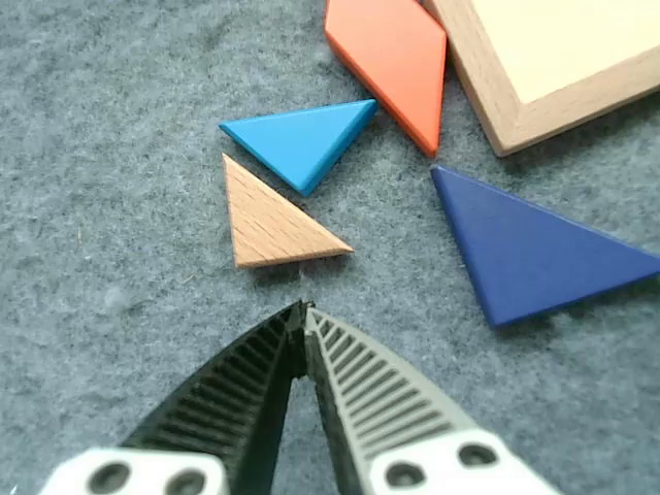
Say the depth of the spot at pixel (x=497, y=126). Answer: The depth is 126 millimetres.
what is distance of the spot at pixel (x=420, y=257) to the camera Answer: Estimated at 135 millimetres.
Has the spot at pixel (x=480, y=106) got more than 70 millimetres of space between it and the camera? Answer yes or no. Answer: Yes
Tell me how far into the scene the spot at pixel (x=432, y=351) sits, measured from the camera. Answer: I'd say 132 millimetres.
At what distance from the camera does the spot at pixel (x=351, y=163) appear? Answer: Roughly 141 millimetres from the viewpoint.
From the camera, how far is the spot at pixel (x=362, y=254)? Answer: Around 138 millimetres.
